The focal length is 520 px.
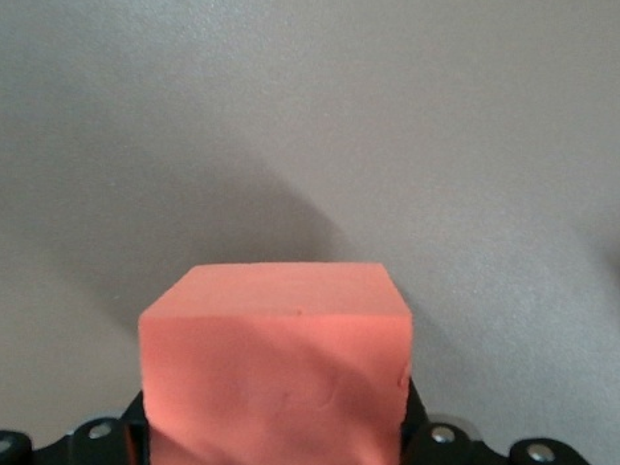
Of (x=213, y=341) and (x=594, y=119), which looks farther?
(x=594, y=119)

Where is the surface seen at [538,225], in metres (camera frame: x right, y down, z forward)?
(0.091, -0.003, 0.203)

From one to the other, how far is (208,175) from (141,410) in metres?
0.098

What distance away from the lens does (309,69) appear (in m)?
0.195

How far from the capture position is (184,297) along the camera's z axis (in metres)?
0.134

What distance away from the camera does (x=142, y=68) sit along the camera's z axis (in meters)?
0.195

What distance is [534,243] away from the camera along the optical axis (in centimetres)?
20.4

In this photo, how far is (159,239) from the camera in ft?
0.671

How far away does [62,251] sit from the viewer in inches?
8.09

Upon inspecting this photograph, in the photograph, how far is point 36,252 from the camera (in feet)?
0.675

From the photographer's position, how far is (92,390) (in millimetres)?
213

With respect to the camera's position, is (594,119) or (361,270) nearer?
(361,270)

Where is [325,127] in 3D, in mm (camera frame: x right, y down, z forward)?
(6, -41, 198)

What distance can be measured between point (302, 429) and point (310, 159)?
11.0 cm

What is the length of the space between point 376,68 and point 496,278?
3.78 inches

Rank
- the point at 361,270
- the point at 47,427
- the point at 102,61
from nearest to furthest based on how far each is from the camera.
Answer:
the point at 361,270 < the point at 102,61 < the point at 47,427

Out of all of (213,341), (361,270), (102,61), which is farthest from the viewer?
(102,61)

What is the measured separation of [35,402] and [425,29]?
21.7cm

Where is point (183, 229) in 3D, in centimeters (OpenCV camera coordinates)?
(-5.0, -0.1, 20.4)

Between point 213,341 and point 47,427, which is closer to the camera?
point 213,341

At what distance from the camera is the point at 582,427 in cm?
21.5

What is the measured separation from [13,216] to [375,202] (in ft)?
0.470

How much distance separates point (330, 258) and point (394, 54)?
83mm
